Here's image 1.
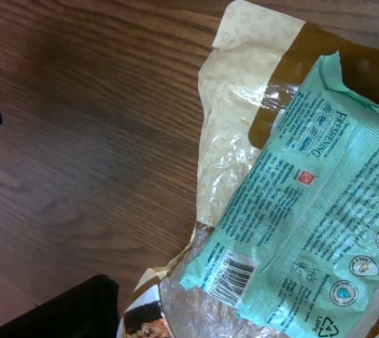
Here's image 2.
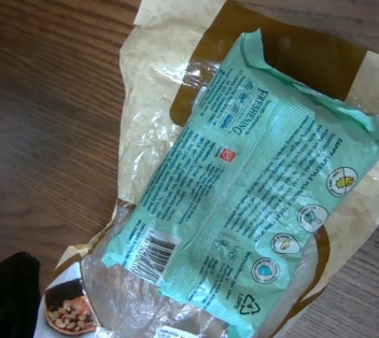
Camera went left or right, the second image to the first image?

Left.

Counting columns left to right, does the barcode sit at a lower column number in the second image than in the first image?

Yes.

